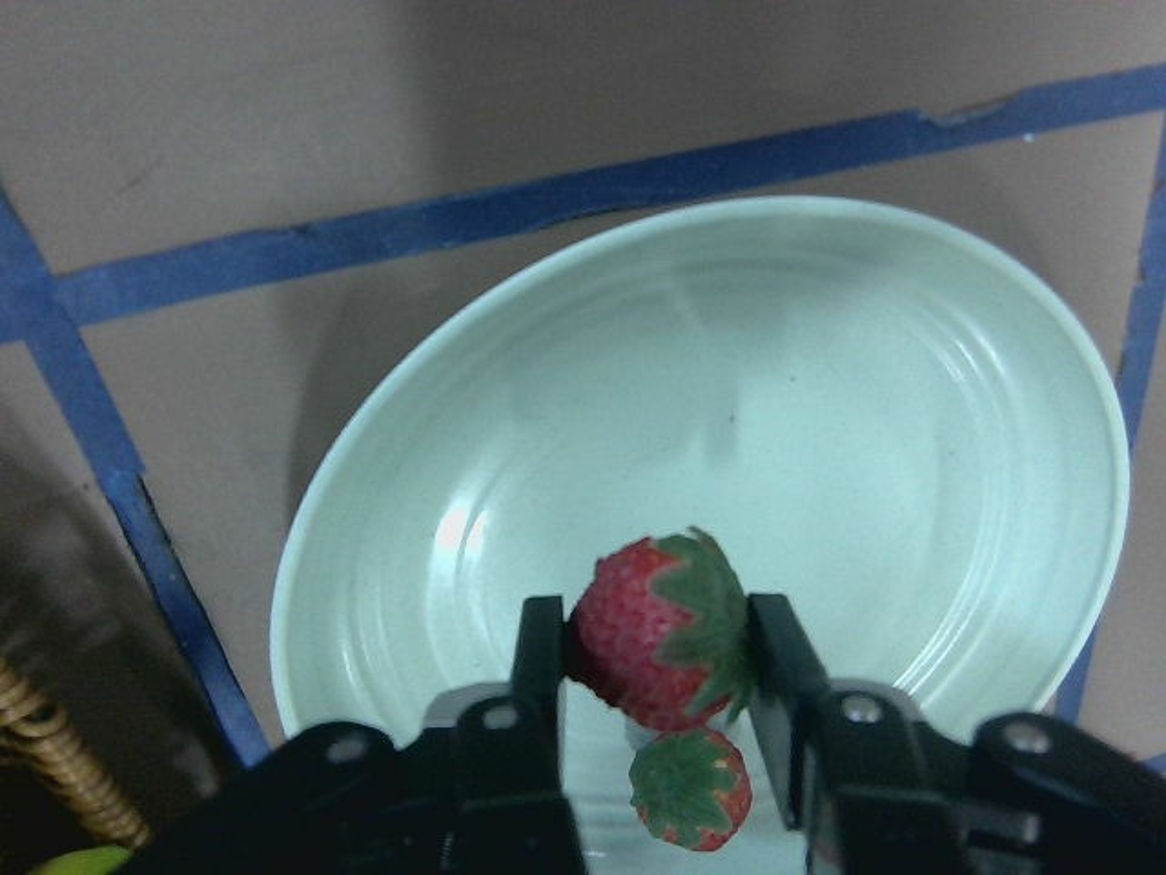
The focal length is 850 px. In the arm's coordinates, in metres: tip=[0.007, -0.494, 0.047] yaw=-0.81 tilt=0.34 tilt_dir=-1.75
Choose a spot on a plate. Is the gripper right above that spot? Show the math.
Plate: at (831, 383)
Going straight down, the gripper lands at: (614, 524)
Error right in the picture ~ 0.049 m
Error up in the picture ~ 0.029 m
Picture right, in the arm's axes = (cos(yaw), sin(yaw)) = (cos(-0.81), sin(-0.81)) = (0.689, -0.724)
Picture up, in the arm's axes = (-sin(yaw), cos(yaw)) = (0.724, 0.689)
Move = error right * picture right + error up * picture up = 0.049 * (0.689, -0.724) + 0.029 * (0.724, 0.689) = (0.055, -0.015) m
New position = tip + move = (0.007, -0.494) + (0.055, -0.015) = (0.062, -0.509) m
Length of the move = sqrt(0.055**2 + (-0.015)**2) = 0.057 m
Lined up (within 0.02 m)? 0.057 >= 0.02, so no
